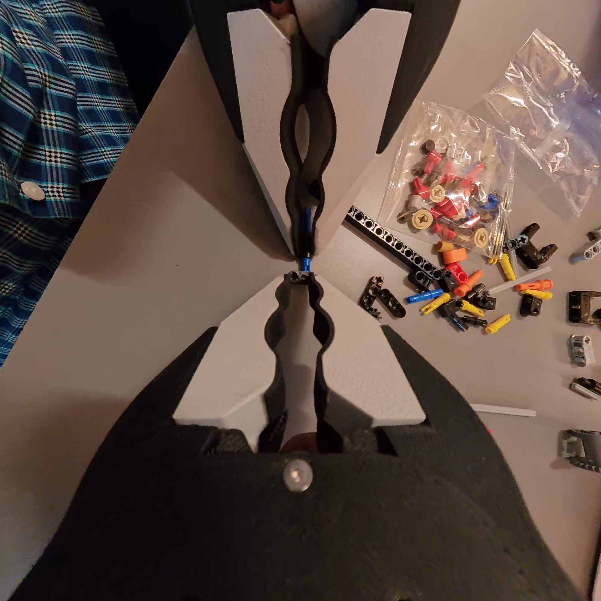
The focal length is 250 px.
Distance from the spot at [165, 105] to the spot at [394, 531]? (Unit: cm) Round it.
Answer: That's roughly 21 cm.
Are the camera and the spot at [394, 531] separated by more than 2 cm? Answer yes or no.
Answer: yes
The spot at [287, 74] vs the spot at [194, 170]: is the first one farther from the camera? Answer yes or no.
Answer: no
